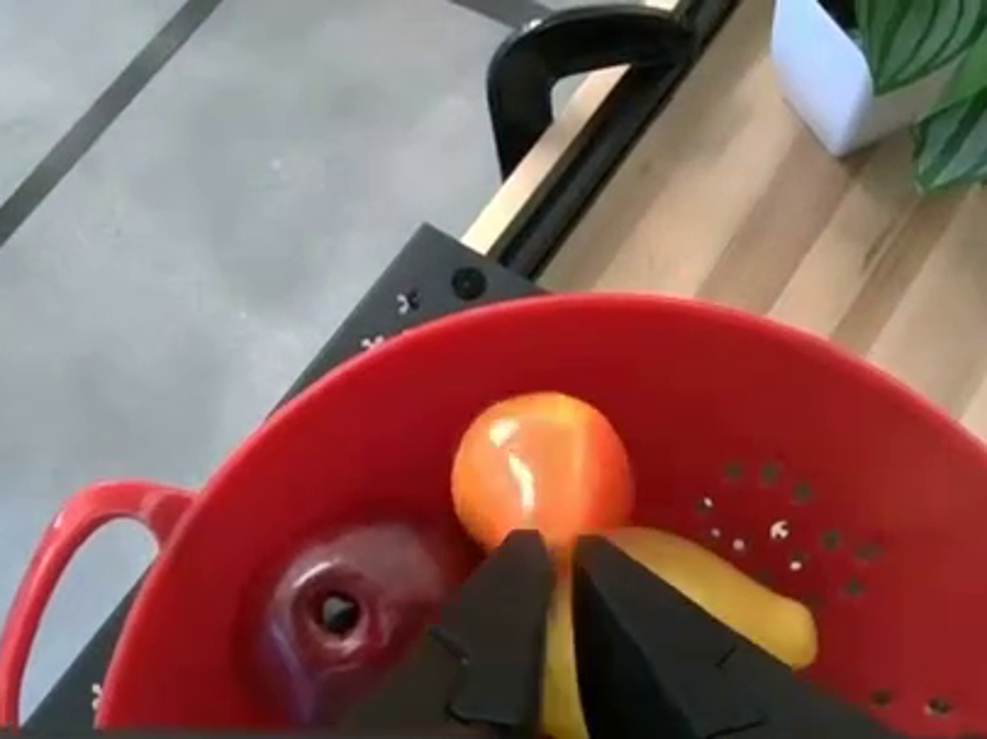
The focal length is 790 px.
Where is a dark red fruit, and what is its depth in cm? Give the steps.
Position in the image: (364, 586)
Endpoints: (270, 683), (427, 526)
Apparent size = sqrt((427 - 270)^2 + (683 - 526)^2) = 222 px
Physical size: about 3.5 cm
Depth = focal length * physical size / apparent size = 790 * 3.5 / 222 = 12.5 cm
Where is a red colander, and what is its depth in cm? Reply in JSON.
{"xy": [803, 464], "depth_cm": 14.0}
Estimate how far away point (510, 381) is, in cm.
14.4
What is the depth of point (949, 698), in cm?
13.2
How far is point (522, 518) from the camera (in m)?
0.120
